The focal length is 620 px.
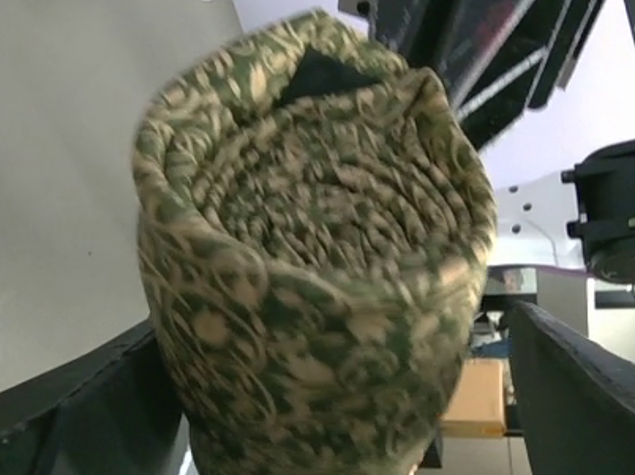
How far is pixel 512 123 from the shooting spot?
0.606ft

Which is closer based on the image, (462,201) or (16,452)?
(16,452)

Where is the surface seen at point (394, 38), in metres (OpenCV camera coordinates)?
(0.018, -0.046, 0.142)

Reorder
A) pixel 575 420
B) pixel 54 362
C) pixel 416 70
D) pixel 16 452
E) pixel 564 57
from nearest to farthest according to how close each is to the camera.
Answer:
pixel 16 452, pixel 575 420, pixel 416 70, pixel 564 57, pixel 54 362

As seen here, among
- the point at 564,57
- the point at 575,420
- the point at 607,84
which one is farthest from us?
the point at 607,84

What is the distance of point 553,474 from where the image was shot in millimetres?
108

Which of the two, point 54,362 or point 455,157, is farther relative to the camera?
point 54,362

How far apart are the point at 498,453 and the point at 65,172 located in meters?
4.652

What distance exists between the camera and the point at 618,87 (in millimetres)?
690

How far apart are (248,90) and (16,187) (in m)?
0.320

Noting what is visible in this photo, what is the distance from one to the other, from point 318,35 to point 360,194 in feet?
0.119

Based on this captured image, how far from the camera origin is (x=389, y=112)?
0.125 metres

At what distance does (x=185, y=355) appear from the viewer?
94 millimetres

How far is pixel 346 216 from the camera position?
0.108 metres

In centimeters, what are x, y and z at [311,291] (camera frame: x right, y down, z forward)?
(-0.1, 0.7, 7.8)

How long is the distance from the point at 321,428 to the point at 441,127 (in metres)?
0.061

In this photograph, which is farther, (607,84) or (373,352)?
(607,84)

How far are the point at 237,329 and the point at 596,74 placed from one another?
711 millimetres

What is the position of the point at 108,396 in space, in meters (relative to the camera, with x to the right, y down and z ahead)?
(-0.032, 0.025, 0.097)

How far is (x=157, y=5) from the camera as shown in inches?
21.60

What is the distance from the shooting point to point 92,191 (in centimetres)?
45.5

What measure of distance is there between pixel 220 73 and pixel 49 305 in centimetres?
34.3

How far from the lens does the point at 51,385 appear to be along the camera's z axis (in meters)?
0.095
